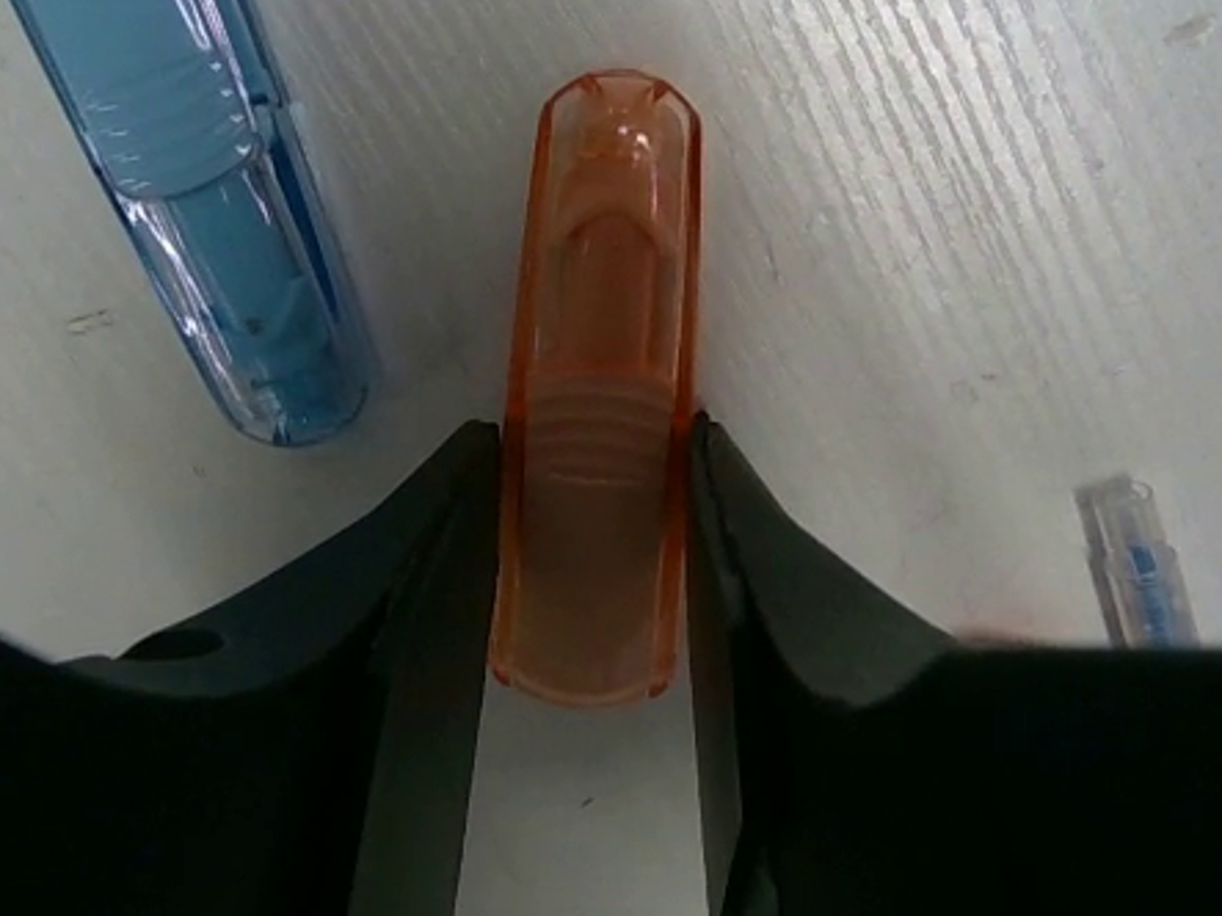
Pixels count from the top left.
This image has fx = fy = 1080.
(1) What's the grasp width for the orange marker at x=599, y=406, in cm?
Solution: about 2.3cm
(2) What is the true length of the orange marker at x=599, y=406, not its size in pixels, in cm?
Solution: about 8.3cm
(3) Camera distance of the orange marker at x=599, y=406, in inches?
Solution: about 5.3in
